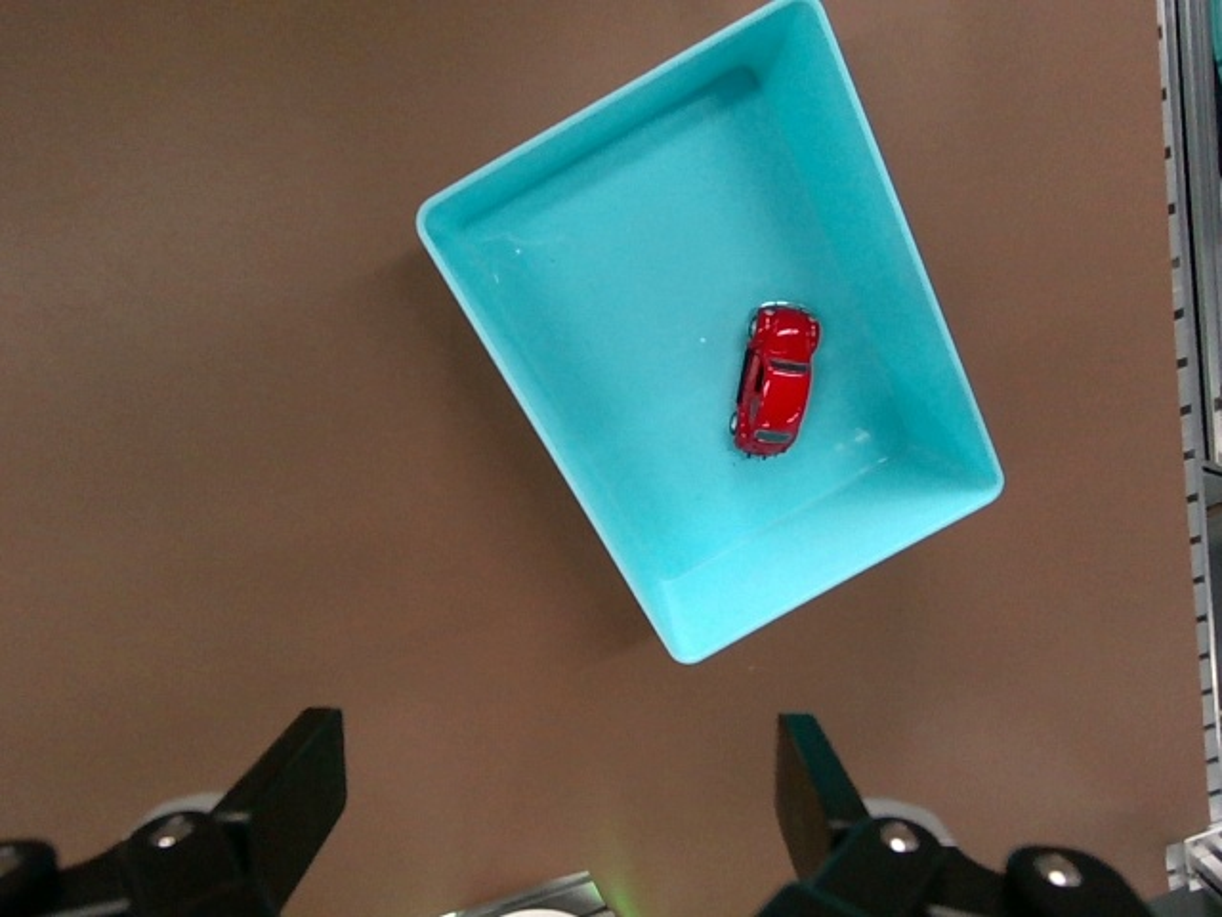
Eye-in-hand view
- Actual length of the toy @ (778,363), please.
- approx. 9.5 cm
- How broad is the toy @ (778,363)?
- approx. 4.3 cm
